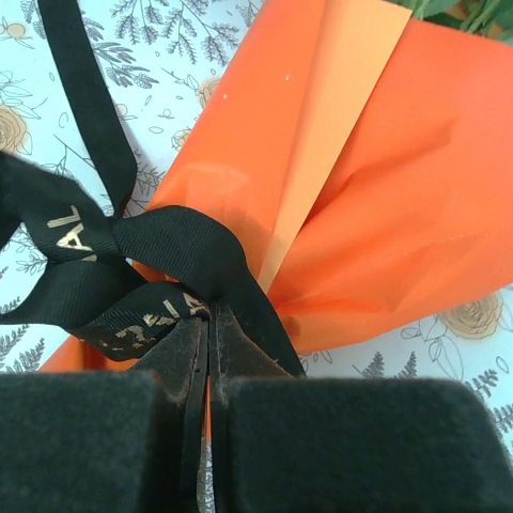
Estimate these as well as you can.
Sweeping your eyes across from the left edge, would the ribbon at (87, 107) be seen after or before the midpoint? before
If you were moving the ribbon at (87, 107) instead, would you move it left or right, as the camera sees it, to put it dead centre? right
